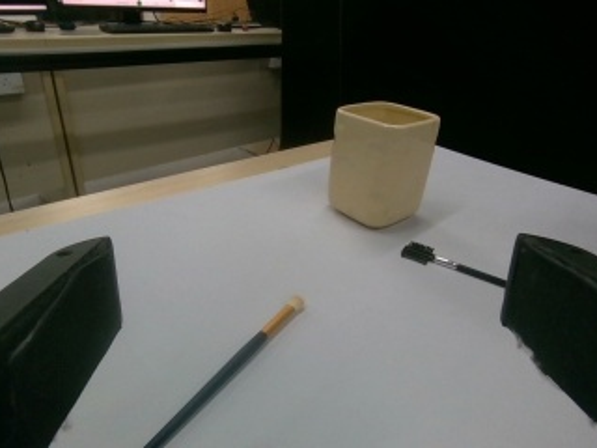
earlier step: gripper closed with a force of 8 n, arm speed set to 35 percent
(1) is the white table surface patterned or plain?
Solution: plain, no pattern
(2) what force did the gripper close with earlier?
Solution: 8 n
(3) Between point (430, 312) and point (392, 189), which is nearer the lens?
Solution: point (430, 312)
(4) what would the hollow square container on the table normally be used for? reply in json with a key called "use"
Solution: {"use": "holding things like brushes or pens"}
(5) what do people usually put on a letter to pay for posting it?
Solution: a postage stamp
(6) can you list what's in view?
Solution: there's a cream cup, two thin brushes and two dark gripper fingers at a white table, with a desk, a keyboard and part of a monitor behind.
